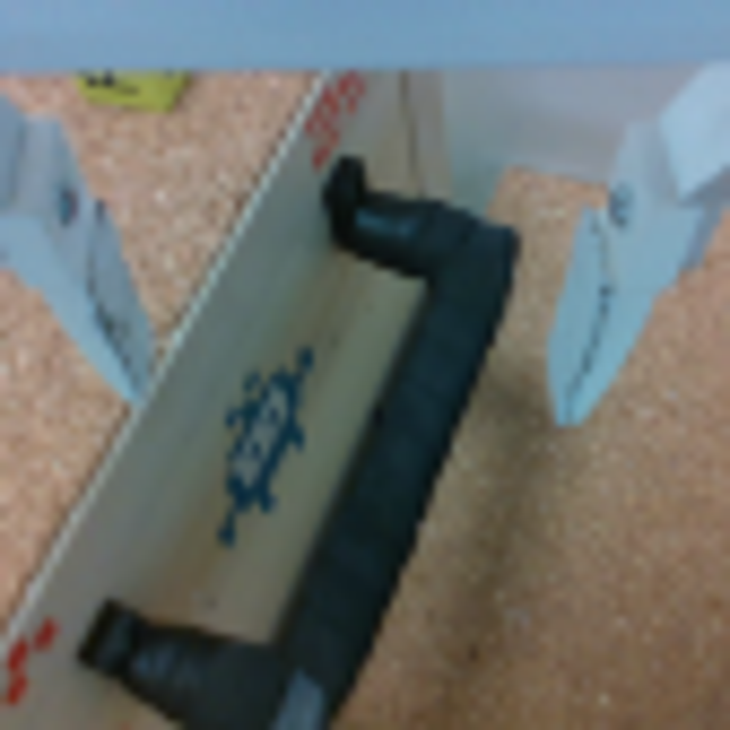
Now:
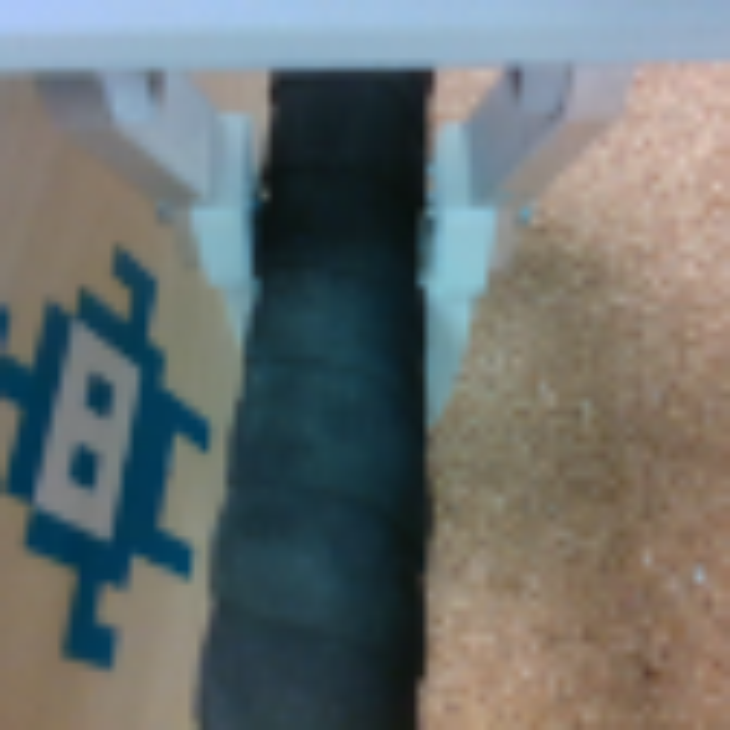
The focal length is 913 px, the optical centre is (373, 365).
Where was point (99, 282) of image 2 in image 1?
[293, 362]
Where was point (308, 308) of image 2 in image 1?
[401, 452]
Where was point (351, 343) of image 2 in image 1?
[412, 474]
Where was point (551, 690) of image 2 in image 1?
[421, 643]
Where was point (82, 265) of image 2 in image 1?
[290, 354]
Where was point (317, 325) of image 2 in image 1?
[402, 461]
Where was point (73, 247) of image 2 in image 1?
[290, 345]
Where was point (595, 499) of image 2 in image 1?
[486, 553]
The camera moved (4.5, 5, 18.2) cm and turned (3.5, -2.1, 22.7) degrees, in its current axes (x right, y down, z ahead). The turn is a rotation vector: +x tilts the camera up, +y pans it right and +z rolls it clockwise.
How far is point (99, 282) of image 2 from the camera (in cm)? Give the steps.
Same point in image 1: (293, 362)
Lens distortion: small
With the camera's turn undone = (293, 362) rotated by (-3.5, 2.1, -22.7) degrees = (342, 441)
Disparity in x = 342 − 99 = 243 px
Pixels from centre = 342 − 373 = -31 px
Depth = (focal length × move right − pixels from centre × move ahead) / disparity = (913 × 4.5 − (-31) × 18.2) / 243 = (4108.5 − (-564.2)) / 243 = 4672.7 / 243 = 19.2 cm
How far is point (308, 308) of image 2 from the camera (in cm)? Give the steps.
Same point in image 1: (401, 452)
Lens distortion: small
With the camera's turn undone = (401, 452) rotated by (-3.5, 2.1, -22.7) degrees = (477, 483)
Disparity in y = 483 − 308 = 175 px
Pixels from centre = 483 − 365 = 118 px
Depth = (focal length × move down − pixels from centre × move ahead) / disparity = (913 × 5 − 118 × 18.2) / 175 = (4565 − 2147.6) / 175 = 2417.4 / 175 = 13.8 cm
